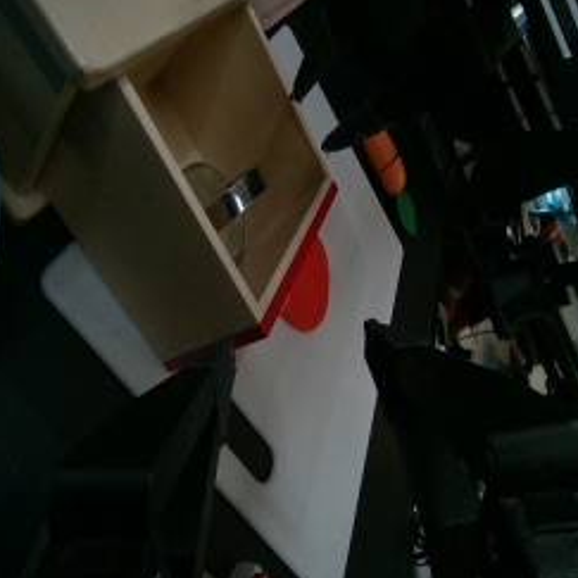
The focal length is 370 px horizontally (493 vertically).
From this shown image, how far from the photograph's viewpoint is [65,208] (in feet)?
0.65

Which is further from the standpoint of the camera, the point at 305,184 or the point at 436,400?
the point at 305,184

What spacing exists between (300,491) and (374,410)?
0.396 ft

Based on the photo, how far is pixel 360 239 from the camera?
435 mm

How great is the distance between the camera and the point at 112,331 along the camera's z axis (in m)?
0.22

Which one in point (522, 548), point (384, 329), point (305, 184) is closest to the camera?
point (522, 548)

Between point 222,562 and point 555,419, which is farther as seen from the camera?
point 222,562

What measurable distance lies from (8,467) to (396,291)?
0.40 metres

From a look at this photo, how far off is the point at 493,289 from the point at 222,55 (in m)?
0.66

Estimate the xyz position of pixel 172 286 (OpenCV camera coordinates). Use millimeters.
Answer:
(-61, -1, 194)

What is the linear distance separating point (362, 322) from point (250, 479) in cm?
19.0

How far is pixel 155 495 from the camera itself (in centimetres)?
7.3

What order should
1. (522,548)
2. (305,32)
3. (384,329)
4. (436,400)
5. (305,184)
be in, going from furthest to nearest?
(305,32) > (305,184) > (384,329) > (436,400) > (522,548)

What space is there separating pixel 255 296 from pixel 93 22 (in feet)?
0.35

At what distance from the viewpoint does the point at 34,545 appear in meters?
0.17

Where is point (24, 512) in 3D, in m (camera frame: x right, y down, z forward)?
(-0.122, 0.077, 0.171)

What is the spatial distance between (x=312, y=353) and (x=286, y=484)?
0.09 meters

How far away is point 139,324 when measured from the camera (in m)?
0.22

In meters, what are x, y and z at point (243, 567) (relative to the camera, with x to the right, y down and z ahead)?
(-0.027, 0.127, 0.226)

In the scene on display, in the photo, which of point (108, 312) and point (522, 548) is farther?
point (108, 312)

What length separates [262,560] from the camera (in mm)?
251

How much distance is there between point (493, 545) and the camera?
0.242ft

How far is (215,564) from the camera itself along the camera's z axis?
22.7 centimetres
